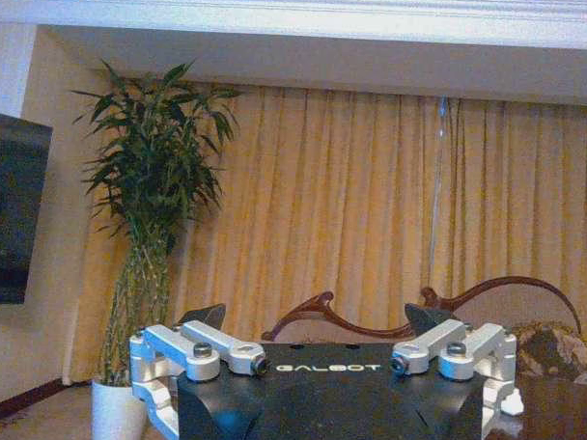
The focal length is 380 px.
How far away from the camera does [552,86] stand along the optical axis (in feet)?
7.822

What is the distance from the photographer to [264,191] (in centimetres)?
277.4

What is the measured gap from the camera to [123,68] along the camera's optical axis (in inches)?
105.53

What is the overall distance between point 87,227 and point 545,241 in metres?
3.291

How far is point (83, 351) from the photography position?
2709 millimetres

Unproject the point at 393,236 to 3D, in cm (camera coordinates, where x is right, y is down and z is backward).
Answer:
(70.4, 11.9, -266.2)

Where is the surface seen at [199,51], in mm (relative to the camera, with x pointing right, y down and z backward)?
(-587, -1052, -2371)

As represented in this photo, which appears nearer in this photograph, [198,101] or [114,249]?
[198,101]

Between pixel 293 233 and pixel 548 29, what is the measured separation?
6.166ft

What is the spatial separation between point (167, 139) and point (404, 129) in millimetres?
1657

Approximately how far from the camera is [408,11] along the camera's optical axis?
2032mm

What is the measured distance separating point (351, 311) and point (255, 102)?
1.689 m

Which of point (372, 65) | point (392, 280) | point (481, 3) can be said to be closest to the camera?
point (481, 3)

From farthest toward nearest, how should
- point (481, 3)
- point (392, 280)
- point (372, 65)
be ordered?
point (392, 280) → point (372, 65) → point (481, 3)

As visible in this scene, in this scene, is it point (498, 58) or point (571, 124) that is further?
point (571, 124)

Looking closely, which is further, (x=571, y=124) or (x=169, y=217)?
(x=571, y=124)

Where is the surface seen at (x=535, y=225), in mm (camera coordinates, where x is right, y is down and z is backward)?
(1700, 37, -2629)

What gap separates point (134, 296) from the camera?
7.074 ft

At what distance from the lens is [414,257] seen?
2610 mm

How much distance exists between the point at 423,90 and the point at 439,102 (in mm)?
221

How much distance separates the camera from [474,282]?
2.575 m

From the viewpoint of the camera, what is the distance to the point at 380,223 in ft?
8.801

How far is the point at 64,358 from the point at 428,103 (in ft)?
10.487
